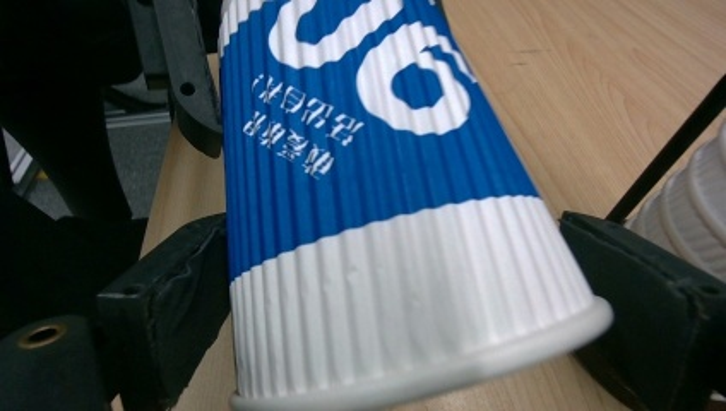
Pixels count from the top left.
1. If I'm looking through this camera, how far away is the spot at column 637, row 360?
approx. 6.1 centimetres
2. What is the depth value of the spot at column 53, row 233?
approx. 23.5 centimetres
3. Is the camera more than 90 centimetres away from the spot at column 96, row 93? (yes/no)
no
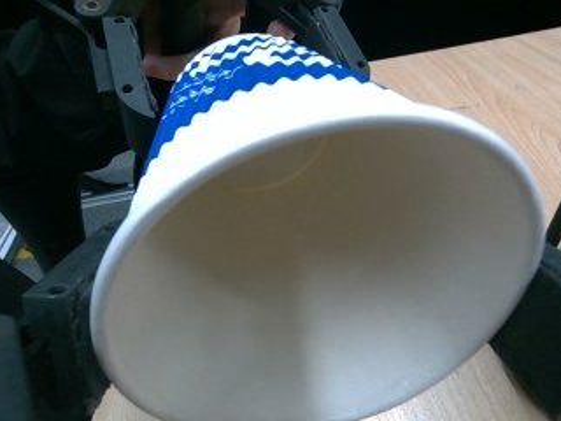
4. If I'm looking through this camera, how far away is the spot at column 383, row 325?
approx. 8.8 centimetres
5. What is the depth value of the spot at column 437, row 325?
approx. 8.2 centimetres
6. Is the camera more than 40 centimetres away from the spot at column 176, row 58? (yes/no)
no
